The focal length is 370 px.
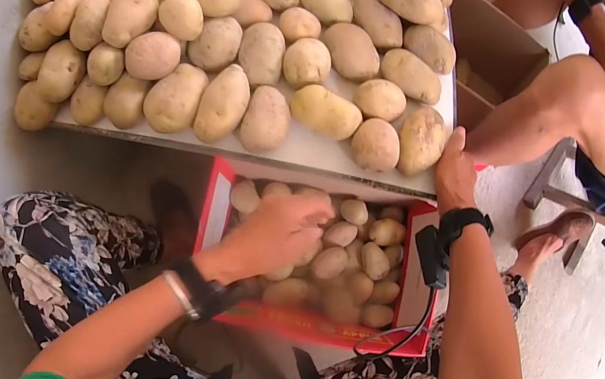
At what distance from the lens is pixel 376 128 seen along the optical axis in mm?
386

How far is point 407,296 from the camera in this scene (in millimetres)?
637

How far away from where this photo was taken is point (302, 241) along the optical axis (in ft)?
1.210

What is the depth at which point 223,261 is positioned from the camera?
12.84 inches

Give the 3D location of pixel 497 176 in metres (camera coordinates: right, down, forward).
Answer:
(0.520, -0.033, 0.860)

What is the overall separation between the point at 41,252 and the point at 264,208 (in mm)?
276

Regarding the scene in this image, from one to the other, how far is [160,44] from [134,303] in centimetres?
28.0

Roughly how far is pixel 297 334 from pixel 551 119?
0.490 meters

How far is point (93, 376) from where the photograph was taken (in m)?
0.243

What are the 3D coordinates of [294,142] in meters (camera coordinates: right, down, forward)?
(-0.009, -0.054, 0.424)

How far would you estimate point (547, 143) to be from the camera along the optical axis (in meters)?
0.434

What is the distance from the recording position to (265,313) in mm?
571

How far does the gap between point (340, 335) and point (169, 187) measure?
46.1cm

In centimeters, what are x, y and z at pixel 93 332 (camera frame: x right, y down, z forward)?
(-16.6, 12.1, 24.8)

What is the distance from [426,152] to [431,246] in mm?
102

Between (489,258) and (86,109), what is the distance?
0.472 m

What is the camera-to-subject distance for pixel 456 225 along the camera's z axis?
34.5 cm

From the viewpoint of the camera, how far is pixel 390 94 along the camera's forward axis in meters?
0.398
